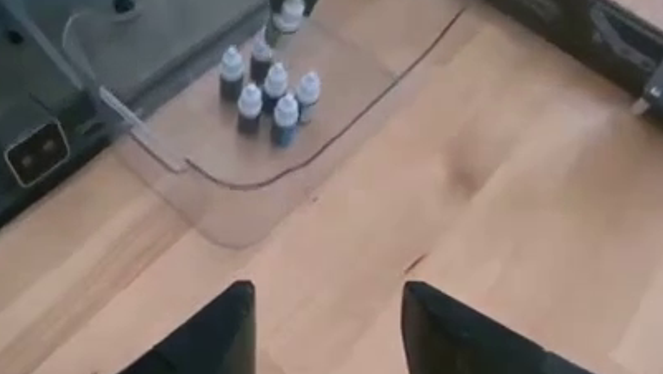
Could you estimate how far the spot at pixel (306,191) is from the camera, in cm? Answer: The estimated depth of the spot at pixel (306,191) from the camera is 41.4 centimeters.
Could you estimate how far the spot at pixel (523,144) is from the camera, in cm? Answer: The estimated depth of the spot at pixel (523,144) from the camera is 48.0 centimeters.
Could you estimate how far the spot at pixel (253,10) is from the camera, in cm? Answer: The estimated depth of the spot at pixel (253,10) from the camera is 49.9 centimeters.
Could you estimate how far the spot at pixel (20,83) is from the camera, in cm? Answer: The estimated depth of the spot at pixel (20,83) from the camera is 132.8 centimeters.
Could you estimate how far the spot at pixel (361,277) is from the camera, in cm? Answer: The estimated depth of the spot at pixel (361,277) from the camera is 38.7 centimeters.
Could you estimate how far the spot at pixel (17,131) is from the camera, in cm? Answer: The estimated depth of the spot at pixel (17,131) from the camera is 32.9 centimeters.
